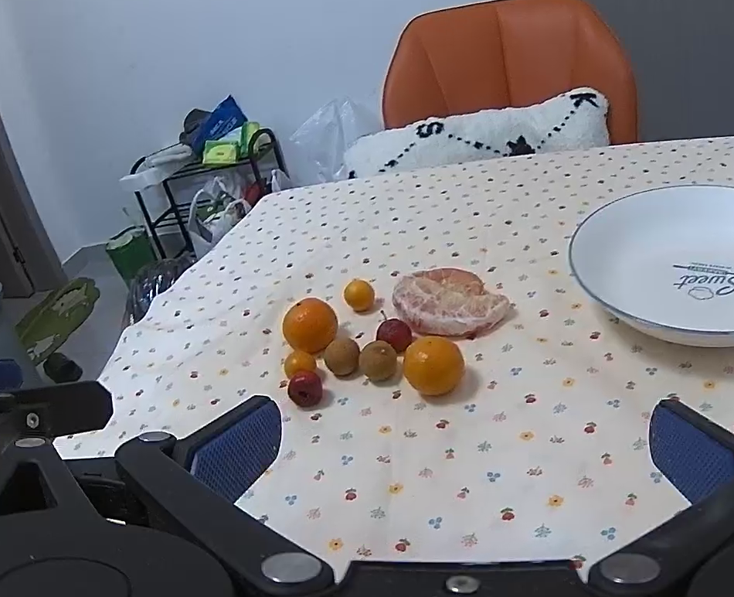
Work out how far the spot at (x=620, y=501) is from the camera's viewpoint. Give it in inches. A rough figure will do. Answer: 10
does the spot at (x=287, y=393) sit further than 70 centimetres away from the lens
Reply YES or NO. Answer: NO
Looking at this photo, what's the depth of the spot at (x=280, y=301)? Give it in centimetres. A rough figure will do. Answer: 52
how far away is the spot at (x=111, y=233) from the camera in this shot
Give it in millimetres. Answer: 2757
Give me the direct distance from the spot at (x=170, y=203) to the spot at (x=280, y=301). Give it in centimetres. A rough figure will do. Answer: 205
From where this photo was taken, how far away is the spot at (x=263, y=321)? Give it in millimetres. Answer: 495
